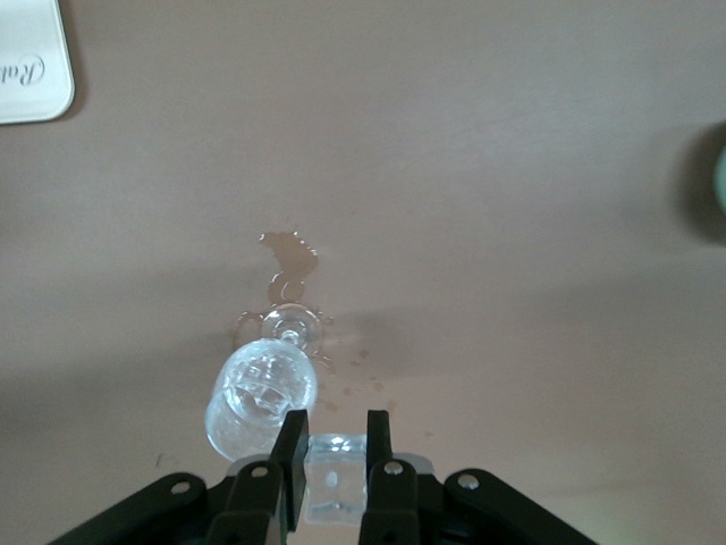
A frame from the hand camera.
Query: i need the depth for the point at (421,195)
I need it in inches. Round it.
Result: 18
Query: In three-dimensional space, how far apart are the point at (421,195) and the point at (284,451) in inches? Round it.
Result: 15
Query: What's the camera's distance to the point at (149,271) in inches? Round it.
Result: 19
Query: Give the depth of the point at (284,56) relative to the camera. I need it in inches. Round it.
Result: 17
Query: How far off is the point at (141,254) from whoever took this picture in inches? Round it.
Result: 19
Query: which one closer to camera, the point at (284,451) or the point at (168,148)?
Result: point at (284,451)
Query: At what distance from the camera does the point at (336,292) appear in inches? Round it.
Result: 19
